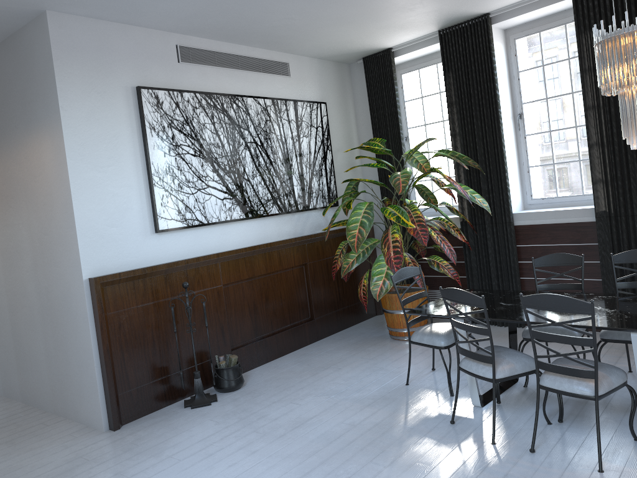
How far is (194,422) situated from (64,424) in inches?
47.6

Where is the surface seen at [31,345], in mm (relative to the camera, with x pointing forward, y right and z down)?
(5062, -2637, 1177)

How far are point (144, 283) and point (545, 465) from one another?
3.28m

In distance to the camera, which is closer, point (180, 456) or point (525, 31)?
point (180, 456)

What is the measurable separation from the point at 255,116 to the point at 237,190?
33.4 inches

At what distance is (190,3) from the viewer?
14.6 feet

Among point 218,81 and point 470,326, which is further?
point 218,81

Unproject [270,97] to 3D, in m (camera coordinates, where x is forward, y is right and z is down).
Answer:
(5.99, -0.52, -1.30)

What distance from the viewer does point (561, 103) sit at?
18.7 ft

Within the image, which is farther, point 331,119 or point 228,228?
point 331,119

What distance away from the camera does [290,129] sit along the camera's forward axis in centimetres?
621

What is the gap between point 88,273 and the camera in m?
4.33

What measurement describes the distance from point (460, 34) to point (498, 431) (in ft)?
13.6

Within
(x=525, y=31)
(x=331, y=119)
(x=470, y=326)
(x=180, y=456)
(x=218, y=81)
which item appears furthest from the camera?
(x=331, y=119)

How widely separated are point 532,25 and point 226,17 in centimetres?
322

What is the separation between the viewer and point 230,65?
20.0 ft

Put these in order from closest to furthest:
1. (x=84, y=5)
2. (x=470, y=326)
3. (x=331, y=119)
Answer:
1. (x=470, y=326)
2. (x=84, y=5)
3. (x=331, y=119)

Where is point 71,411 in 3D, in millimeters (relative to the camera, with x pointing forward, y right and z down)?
(4678, -2099, 1653)

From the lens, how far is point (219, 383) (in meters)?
4.90

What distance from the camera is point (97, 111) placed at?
14.7 ft

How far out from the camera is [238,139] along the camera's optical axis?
5598 mm

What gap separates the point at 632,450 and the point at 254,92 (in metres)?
4.54

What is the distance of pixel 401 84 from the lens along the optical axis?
7073mm
